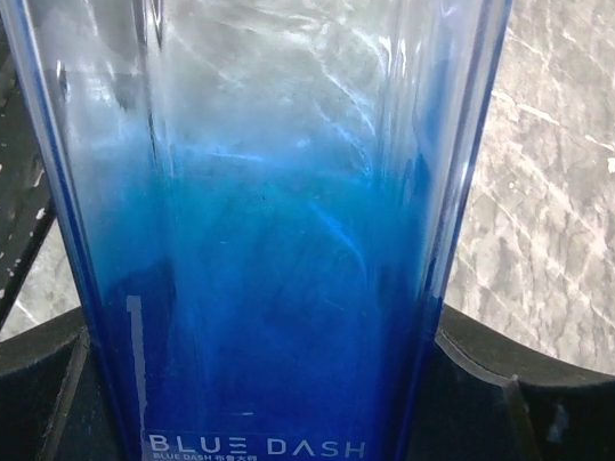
How far from the camera would you say pixel x=559, y=286 is? Give it in cm. Digits only.
26.3

Which is at a greater distance from the camera, pixel x=66, y=370 or pixel x=575, y=233?
pixel x=575, y=233

What's the depth to pixel x=147, y=108? Give it in cm. Digits only.
6.4

depth check: pixel x=220, y=212 beyond pixel x=571, y=55? Yes or no?
no

the camera and pixel x=204, y=175 less than 4 cm apart? Yes or no?
no

